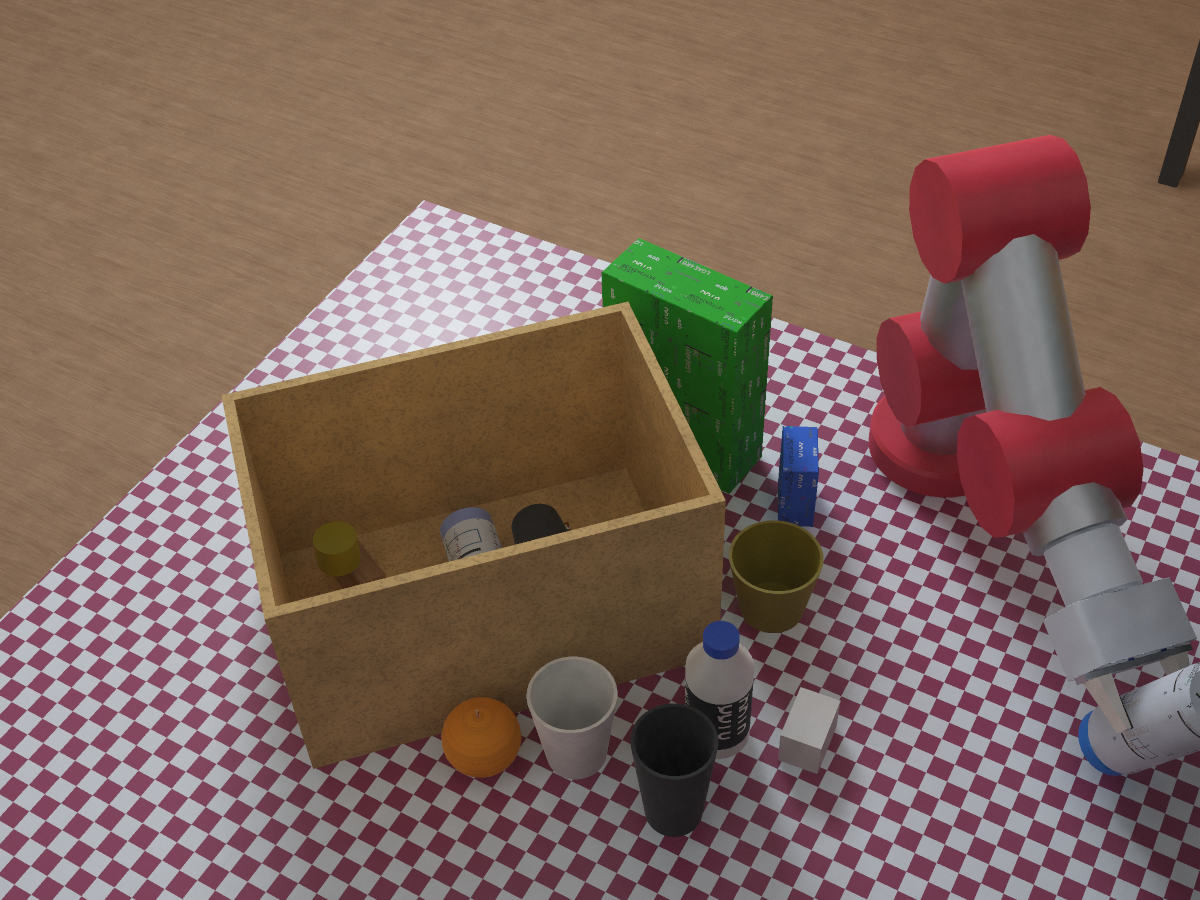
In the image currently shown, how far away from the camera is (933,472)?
1489 mm

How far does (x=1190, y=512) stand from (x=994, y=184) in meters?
0.451

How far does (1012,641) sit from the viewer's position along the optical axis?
1.390m

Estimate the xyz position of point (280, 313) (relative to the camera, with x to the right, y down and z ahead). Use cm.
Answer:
(-67.4, -28.8, 315.9)

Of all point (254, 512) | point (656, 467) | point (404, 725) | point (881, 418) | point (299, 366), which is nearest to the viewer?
point (254, 512)

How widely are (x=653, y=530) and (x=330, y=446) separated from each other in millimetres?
350

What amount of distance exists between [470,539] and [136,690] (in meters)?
0.337

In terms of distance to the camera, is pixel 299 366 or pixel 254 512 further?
pixel 299 366

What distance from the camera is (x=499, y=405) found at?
1431mm

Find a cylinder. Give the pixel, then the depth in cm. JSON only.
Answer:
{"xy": [336, 548], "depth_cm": 135.9}

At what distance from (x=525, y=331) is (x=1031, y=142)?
474 mm

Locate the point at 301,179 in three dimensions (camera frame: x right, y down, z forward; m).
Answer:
(-0.693, -0.628, 3.477)

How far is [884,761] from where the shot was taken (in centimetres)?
130.8

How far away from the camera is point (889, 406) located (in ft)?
4.921

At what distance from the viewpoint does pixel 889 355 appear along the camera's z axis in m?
1.470

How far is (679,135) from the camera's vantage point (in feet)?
11.640

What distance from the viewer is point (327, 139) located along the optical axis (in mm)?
3582
